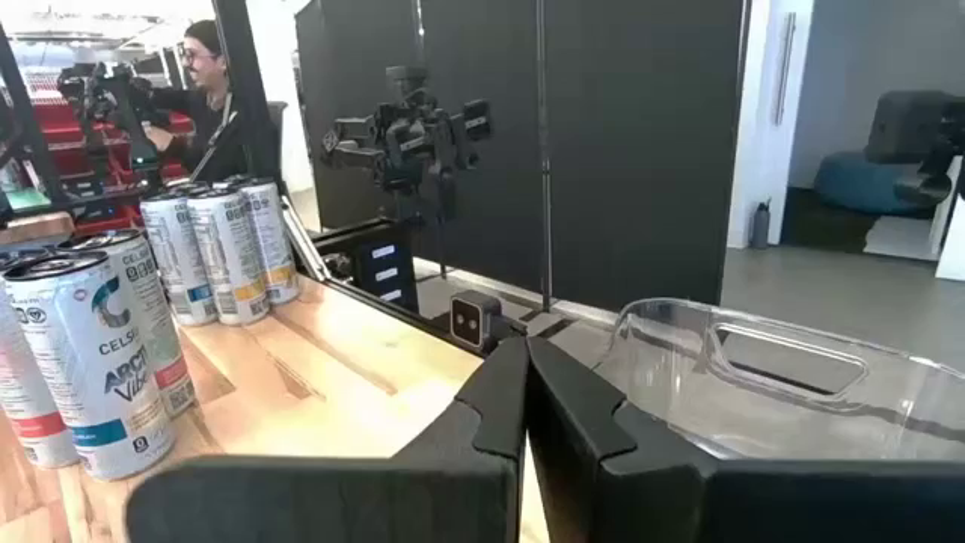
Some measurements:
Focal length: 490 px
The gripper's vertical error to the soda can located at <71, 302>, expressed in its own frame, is 6.4 cm down.
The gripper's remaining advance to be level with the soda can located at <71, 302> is 18.3 cm.
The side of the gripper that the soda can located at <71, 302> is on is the left.
